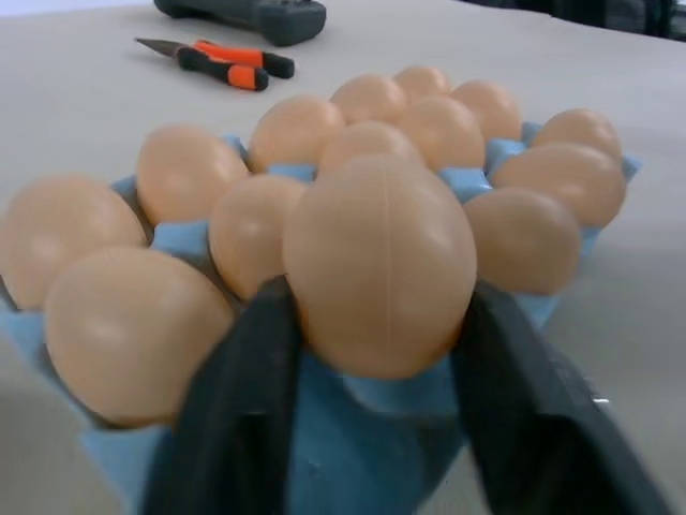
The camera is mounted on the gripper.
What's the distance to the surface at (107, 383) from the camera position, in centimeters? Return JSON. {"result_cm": 9.0}
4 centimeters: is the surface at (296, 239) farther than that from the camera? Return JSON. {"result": true}
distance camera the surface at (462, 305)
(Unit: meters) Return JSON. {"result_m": 0.079}
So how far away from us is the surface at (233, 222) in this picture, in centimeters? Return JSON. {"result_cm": 11.5}
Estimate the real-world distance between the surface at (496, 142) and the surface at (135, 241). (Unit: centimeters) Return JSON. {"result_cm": 14.2}
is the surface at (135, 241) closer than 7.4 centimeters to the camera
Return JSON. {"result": false}
